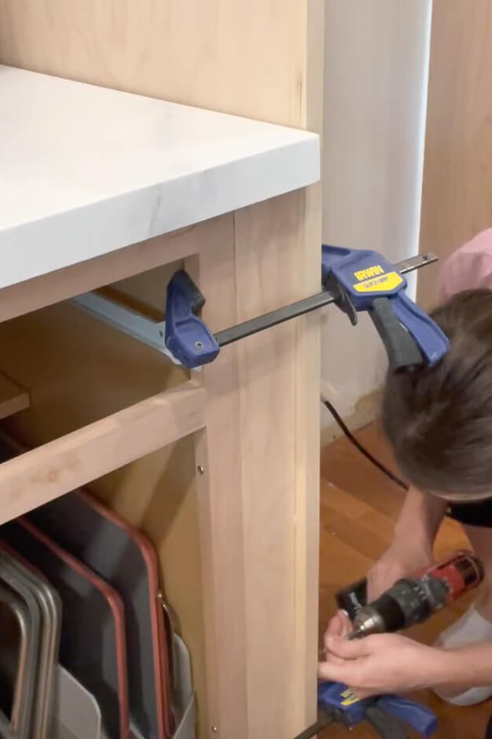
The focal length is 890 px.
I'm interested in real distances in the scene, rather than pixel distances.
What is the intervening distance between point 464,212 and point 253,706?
3.20 feet

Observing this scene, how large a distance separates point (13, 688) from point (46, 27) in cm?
64

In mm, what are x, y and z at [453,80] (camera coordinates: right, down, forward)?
(342, -476, 1473)

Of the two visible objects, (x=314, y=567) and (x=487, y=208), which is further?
(x=487, y=208)

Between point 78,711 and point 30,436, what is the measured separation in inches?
11.4

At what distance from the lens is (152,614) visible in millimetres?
853

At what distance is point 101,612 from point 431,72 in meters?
1.07

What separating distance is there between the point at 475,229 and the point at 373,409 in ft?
1.32

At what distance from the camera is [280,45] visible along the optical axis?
24.4 inches

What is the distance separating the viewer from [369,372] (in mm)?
1737

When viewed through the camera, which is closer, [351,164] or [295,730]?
[295,730]

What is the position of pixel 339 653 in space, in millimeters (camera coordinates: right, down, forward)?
(92, 282, 890)

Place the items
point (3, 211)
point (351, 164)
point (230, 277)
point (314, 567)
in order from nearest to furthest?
point (3, 211), point (230, 277), point (314, 567), point (351, 164)

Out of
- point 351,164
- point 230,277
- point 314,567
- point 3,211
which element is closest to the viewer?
point 3,211

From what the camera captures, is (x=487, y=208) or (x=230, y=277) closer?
(x=230, y=277)

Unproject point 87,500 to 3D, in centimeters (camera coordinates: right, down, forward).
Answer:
(-16, 13, 91)

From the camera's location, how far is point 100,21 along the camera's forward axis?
75cm

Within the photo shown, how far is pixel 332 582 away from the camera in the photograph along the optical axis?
1413 millimetres

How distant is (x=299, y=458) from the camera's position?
79cm

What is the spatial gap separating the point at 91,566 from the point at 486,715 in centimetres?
60

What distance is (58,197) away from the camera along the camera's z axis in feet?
1.76

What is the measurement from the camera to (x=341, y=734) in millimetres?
1186

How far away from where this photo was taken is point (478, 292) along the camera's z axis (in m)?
0.79
